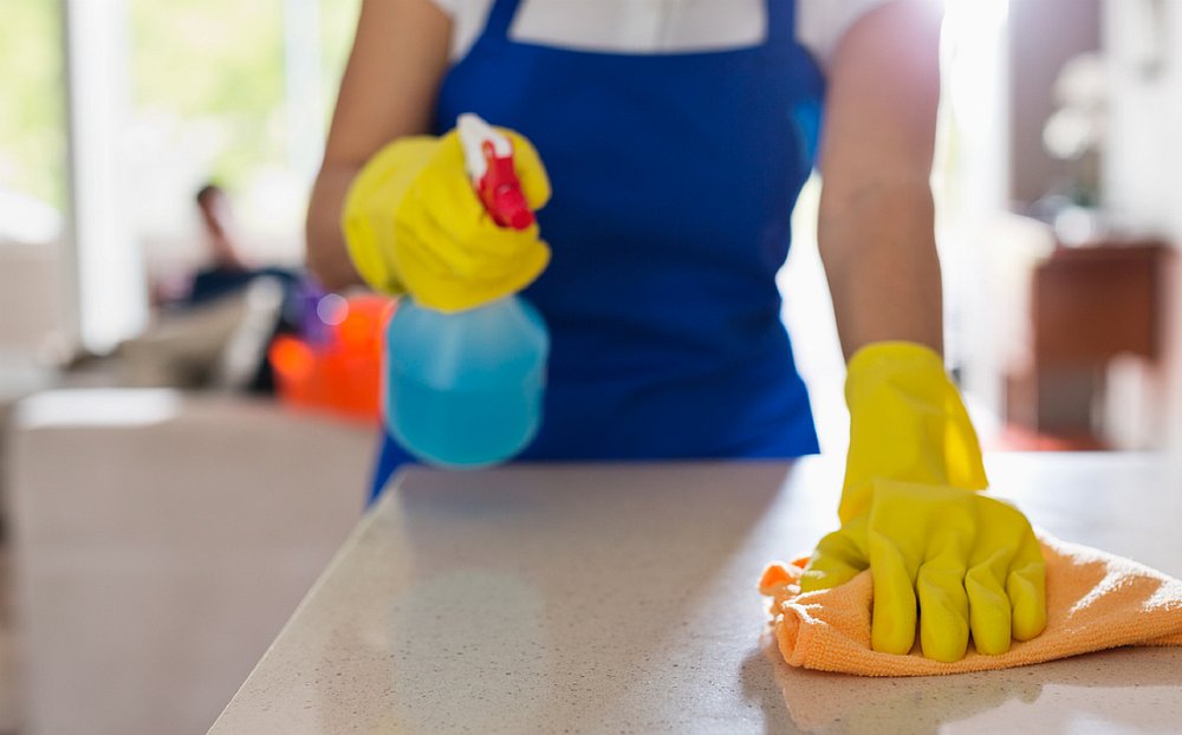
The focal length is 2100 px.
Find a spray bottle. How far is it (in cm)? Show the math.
Position in the image: (469, 349)
Opposite edges: (453, 467), (498, 134)
Size in pixels = sqrt((498 - 453)**2 + (467 - 134)**2) = 336 px
Physical size ~ 24.5 cm
Depth = focal length * physical size / size in pixels = 2100 * 24.5 / 336 = 153.1 cm
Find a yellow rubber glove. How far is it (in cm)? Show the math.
Position in the image: (927, 518)
Opposite edges: (870, 345), (979, 650)
Size in pixels = sqrt((979 - 870)**2 + (650 - 345)**2) = 324 px
Physical size ~ 18.9 cm
Depth = focal length * physical size / size in pixels = 2100 * 18.9 / 324 = 122.5 cm
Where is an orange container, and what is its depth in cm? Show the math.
Position in the image: (337, 363)
Opposite edges: (291, 407), (394, 306)
Size in pixels = sqrt((394 - 291)**2 + (407 - 306)**2) = 144 px
Physical size ~ 21.1 cm
Depth = focal length * physical size / size in pixels = 2100 * 21.1 / 144 = 307.7 cm
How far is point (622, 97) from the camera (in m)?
1.717
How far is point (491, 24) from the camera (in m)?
1.694
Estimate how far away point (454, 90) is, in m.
1.718
